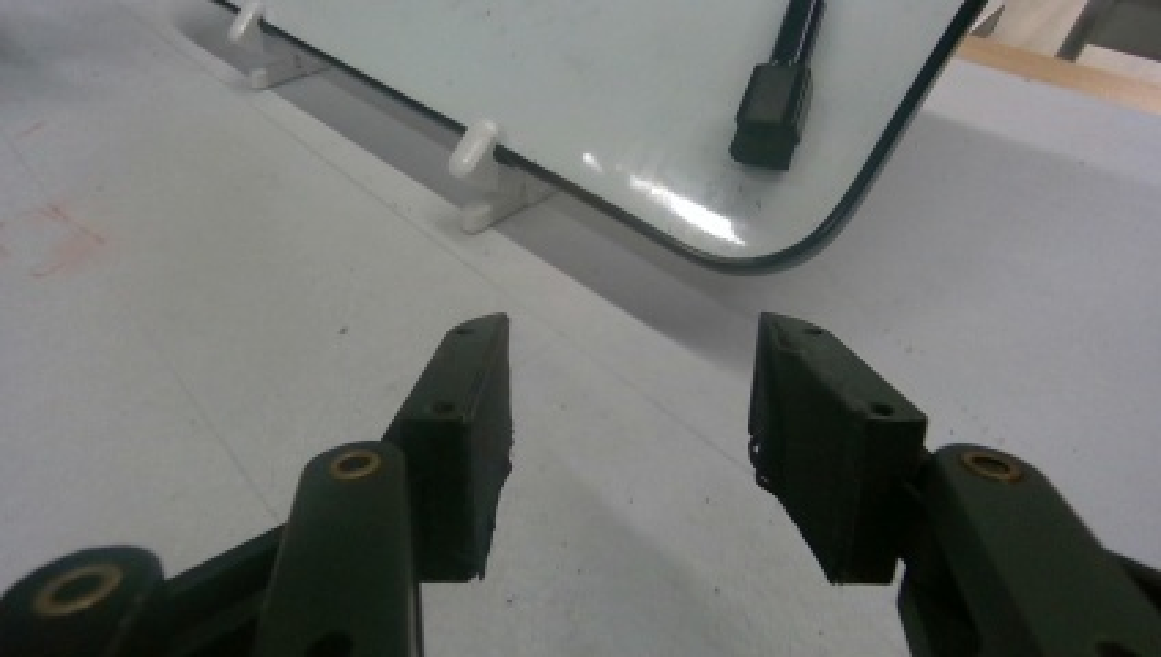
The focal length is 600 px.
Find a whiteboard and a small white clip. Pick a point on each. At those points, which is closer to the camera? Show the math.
Whiteboard: pixel (606, 80), depth ~ 19.0 cm
Small white clip: pixel (513, 190), depth ~ 22.3 cm
Comparison: 19.0 < 22.3
Answer: whiteboard
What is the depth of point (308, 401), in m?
0.17
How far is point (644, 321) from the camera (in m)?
0.19
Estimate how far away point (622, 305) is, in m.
0.20
